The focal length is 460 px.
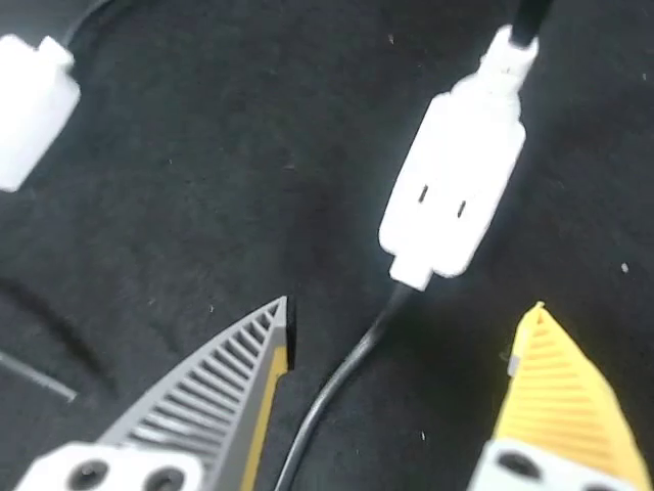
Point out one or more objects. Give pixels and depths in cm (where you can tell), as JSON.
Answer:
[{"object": "outlet socket", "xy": [450, 194], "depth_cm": 13.1}, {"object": "thin black cable", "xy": [337, 384]}]

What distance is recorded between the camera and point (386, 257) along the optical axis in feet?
0.52

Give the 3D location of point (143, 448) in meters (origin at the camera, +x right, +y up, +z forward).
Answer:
(-0.029, -0.036, 0.080)

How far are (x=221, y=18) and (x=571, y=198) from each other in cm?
14.2

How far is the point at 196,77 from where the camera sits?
0.581 ft

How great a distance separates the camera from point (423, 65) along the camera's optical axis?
0.540 feet

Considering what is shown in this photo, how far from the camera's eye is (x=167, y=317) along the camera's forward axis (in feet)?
0.55

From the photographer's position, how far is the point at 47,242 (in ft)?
0.58

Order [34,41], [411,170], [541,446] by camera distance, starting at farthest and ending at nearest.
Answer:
[34,41]
[411,170]
[541,446]

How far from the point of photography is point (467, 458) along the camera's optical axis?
148 mm

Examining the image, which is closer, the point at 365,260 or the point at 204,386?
the point at 204,386

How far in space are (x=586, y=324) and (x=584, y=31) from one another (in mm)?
98

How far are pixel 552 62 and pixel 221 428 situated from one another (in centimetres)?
15.4

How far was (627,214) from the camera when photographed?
14.9cm

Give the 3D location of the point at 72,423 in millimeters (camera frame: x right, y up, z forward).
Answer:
(-88, -67, 169)

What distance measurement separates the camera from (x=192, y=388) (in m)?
0.09

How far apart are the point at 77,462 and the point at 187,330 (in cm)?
9.5

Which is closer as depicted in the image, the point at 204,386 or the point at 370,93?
the point at 204,386
